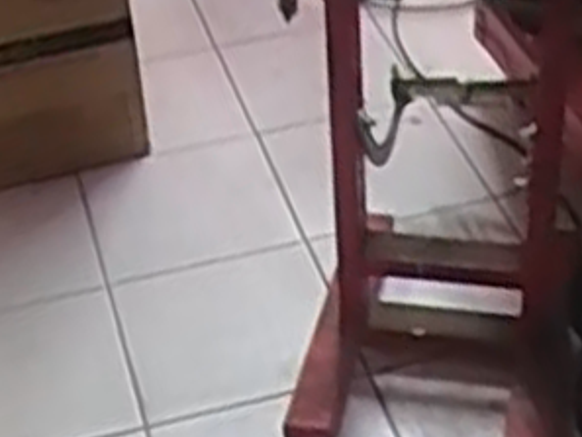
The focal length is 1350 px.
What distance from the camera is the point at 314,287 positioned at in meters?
1.307

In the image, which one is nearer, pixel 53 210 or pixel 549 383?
pixel 549 383

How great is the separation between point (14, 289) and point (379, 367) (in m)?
0.382

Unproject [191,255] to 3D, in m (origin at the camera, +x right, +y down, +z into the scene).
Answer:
(-0.102, 0.038, 1.380)

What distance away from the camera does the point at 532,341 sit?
3.956 ft

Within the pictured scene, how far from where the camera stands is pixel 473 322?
4.004ft

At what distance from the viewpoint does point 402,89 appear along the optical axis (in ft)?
4.413

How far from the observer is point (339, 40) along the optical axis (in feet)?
3.433

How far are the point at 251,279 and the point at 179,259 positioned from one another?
87 millimetres

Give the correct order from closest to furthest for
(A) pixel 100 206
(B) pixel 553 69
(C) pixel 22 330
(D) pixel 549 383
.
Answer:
(B) pixel 553 69 → (D) pixel 549 383 → (C) pixel 22 330 → (A) pixel 100 206

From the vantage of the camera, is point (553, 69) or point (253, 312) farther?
point (253, 312)

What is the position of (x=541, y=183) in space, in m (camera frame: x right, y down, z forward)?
(0.201, -0.028, 1.083)

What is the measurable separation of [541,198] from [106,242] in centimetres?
49.3

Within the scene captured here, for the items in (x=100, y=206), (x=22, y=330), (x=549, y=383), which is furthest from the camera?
(x=100, y=206)

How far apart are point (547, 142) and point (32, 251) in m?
0.595

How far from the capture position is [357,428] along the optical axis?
1.181m

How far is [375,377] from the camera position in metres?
1.216

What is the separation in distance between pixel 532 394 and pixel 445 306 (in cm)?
11.7

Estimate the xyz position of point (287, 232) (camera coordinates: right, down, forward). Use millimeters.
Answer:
(-4, 14, 1393)

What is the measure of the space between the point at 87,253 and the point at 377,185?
35.6 centimetres

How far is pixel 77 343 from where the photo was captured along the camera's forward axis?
1.270 m

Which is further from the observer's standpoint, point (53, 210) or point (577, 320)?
point (53, 210)

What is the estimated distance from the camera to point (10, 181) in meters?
1.525
